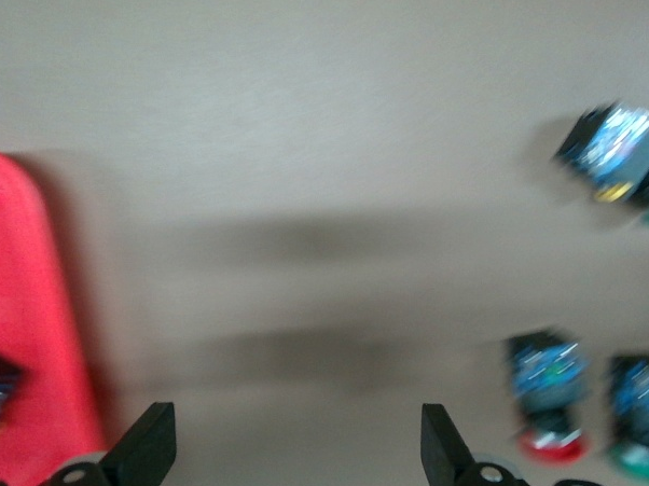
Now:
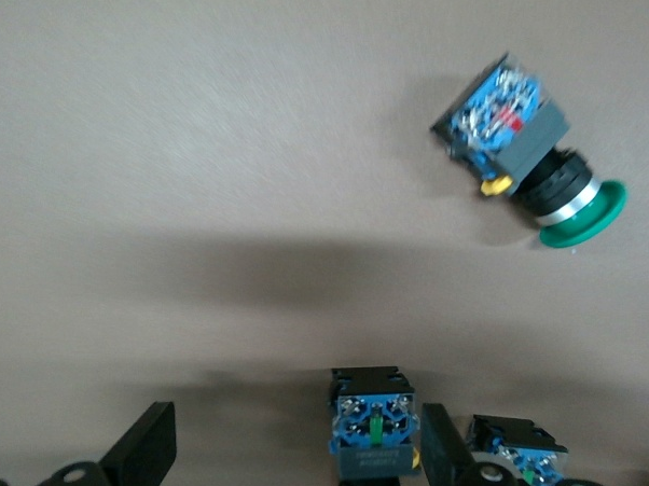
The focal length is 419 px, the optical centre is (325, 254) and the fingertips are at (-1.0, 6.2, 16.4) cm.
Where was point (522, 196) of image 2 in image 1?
[631, 199]
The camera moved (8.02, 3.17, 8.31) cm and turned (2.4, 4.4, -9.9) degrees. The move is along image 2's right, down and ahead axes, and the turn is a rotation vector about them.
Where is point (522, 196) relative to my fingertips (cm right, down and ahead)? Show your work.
In image 1: (631, 199)
Lens distortion: small
Without the rotation = (631, 199) rotated by (-2.4, -4.4, 9.9) degrees = (587, 267)
Parallax in y = 267 − 196 = 71 px
Pixels from centre = 267 − 254 = 13 px
Depth = (focal length × move down − pixels from centre × move ahead) / parallax = (419 × 3.17 − 13 × 8.31) / 71 = (1328.23 − 108.03) / 71 = 1220.2 / 71 = 17.2 cm
Right of the camera = (x − centre x) × depth / focal length = (522 − 325) × 17.2 / 419 = 8.1 cm
Down from the camera = (y − centre y) × depth / focal length = (196 − 254) × 17.2 / 419 = -2.4 cm
From the fingertips = (right, down, depth) − fingertips = (8.1, -2.4, 17.2) − (-1.0, 6.2, 16.4) = (9.1, -8.6, 0.8) cm
Would the fingertips close on that exact spot? no
